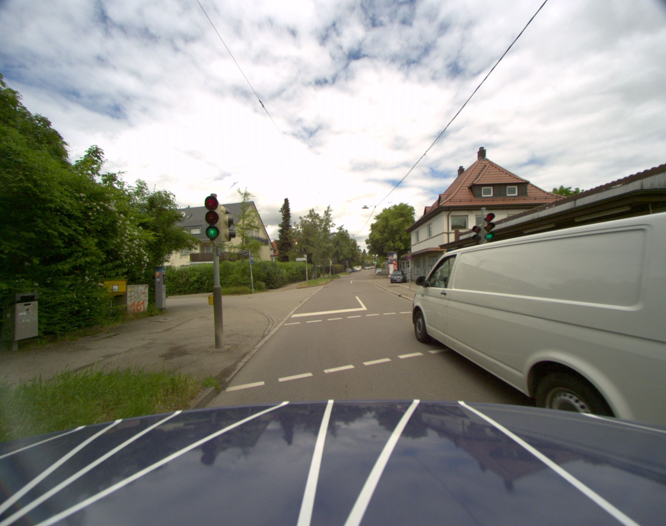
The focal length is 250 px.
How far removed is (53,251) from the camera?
493cm

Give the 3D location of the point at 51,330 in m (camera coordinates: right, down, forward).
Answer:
(-6.02, 1.44, 5.33)

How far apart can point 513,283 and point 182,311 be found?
1334cm

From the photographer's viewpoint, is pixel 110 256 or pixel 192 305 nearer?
pixel 110 256

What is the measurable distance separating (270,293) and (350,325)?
13.9 meters

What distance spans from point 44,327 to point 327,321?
23.1 ft

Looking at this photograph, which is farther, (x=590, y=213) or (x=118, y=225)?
(x=590, y=213)

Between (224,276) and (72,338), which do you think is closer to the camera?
(72,338)

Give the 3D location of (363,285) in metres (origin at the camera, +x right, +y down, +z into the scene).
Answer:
(3.70, 2.80, 30.41)

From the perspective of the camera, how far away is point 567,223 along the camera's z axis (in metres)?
8.02

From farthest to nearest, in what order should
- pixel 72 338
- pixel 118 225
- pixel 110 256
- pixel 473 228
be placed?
pixel 473 228
pixel 110 256
pixel 118 225
pixel 72 338

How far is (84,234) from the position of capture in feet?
19.0

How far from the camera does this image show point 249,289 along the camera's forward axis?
69.3 ft

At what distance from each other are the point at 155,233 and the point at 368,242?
36512mm

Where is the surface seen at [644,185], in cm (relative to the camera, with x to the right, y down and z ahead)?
(877, -217, 730)

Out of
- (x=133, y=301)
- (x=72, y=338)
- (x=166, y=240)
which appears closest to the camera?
(x=72, y=338)

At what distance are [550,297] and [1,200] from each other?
8.28 metres

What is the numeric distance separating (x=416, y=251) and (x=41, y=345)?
2997 cm

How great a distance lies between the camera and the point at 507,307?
2.71 m

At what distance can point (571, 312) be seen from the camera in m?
2.01

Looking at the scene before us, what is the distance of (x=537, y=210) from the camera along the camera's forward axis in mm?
20561

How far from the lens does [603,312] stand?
1.78 metres

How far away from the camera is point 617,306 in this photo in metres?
1.71
